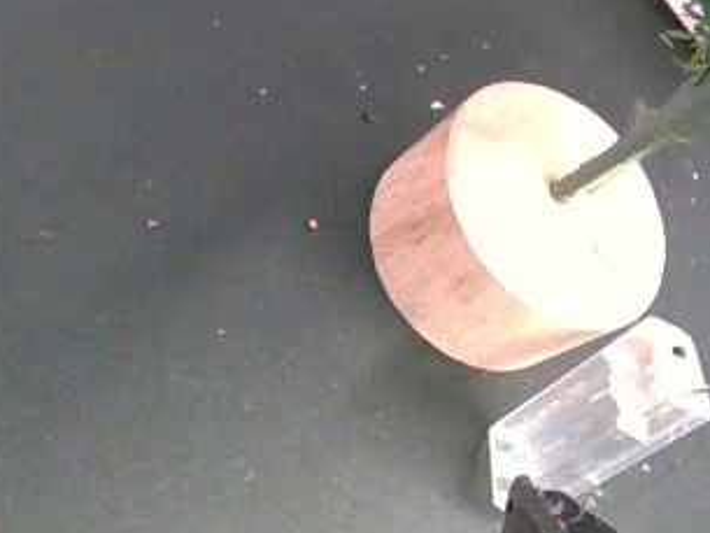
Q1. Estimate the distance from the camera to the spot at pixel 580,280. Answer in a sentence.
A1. The z-distance from the camera to the spot at pixel 580,280 is 0.311 m.

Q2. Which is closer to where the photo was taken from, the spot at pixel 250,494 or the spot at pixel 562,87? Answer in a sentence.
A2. Of the spot at pixel 250,494 and the spot at pixel 562,87, nearest the camera position is the spot at pixel 250,494.

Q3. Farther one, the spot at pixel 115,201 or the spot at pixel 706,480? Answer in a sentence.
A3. Between the spot at pixel 115,201 and the spot at pixel 706,480, the one lying at greater depth is the spot at pixel 706,480.

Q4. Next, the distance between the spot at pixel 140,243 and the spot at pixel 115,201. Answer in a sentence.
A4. The segment joining the spot at pixel 140,243 and the spot at pixel 115,201 has a length of 0.016 m.

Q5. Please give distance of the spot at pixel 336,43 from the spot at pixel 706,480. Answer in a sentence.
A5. The straight-line distance between the spot at pixel 336,43 and the spot at pixel 706,480 is 0.226 m.

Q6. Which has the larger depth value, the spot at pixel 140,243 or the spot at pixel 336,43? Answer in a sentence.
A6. Seen from the camera, of the spot at pixel 140,243 and the spot at pixel 336,43 the further one is the spot at pixel 336,43.

